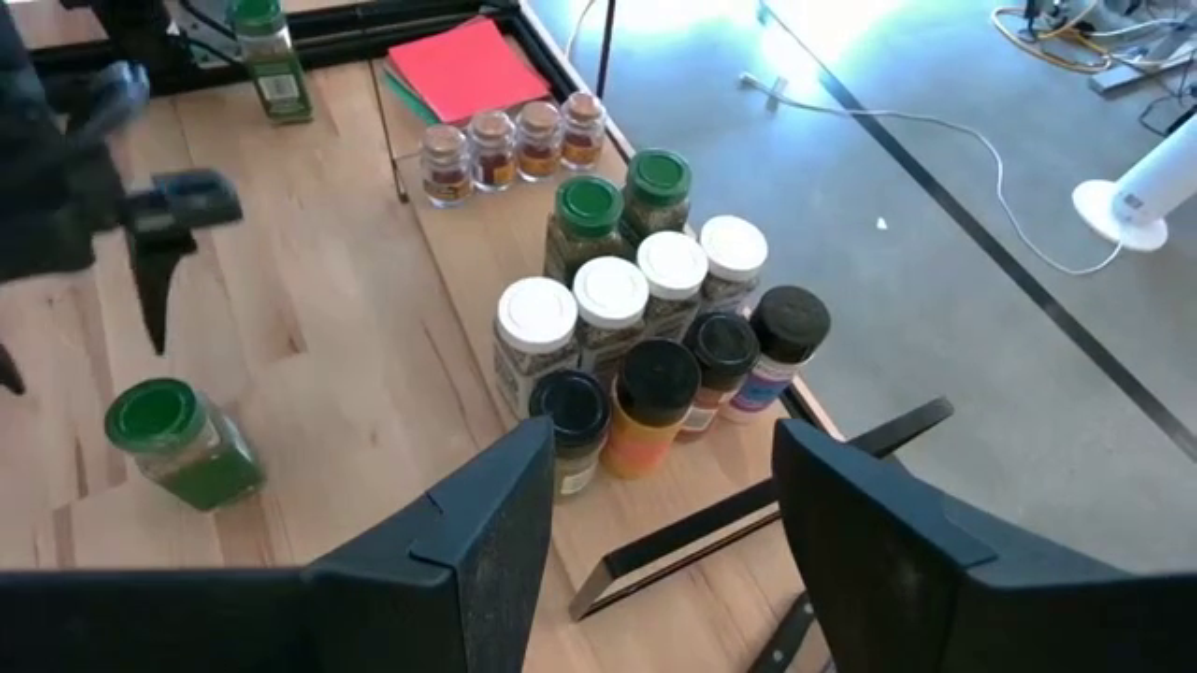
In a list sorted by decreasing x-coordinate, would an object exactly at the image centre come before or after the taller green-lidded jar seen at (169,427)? before
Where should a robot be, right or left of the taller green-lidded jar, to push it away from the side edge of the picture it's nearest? left
